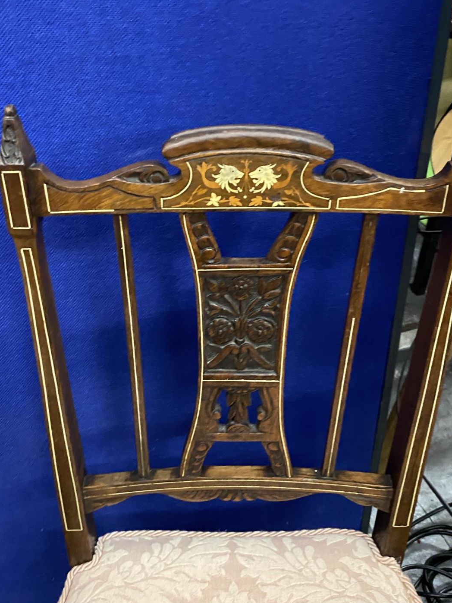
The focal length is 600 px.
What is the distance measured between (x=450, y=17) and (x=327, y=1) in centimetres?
16

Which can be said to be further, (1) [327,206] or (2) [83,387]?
(2) [83,387]

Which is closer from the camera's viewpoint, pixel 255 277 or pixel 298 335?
pixel 255 277

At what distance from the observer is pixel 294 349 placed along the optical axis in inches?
37.7

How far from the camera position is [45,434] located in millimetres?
963

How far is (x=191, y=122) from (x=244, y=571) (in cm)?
58

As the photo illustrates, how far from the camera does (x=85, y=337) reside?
2.87 ft

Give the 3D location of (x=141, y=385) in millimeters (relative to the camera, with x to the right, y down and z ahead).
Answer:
(-105, 103, 750)

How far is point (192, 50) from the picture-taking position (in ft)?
2.26

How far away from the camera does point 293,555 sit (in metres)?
0.83

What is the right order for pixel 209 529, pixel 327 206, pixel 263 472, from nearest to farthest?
pixel 327 206 → pixel 263 472 → pixel 209 529

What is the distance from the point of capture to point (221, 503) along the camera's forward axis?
1.14 meters

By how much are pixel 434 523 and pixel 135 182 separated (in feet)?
3.92

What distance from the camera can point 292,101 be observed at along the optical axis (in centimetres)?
74

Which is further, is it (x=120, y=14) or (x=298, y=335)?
(x=298, y=335)

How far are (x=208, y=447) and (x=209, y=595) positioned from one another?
7.3 inches

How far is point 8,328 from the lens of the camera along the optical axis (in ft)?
2.75

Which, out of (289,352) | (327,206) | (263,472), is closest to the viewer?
(327,206)

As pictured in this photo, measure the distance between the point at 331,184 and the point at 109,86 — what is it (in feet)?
0.95

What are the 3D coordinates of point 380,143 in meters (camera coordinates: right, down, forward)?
(0.20, -0.21, 0.79)

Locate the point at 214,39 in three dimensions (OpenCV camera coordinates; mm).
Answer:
(-13, -304, 687)

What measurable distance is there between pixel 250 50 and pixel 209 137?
194 millimetres

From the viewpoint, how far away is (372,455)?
113 cm
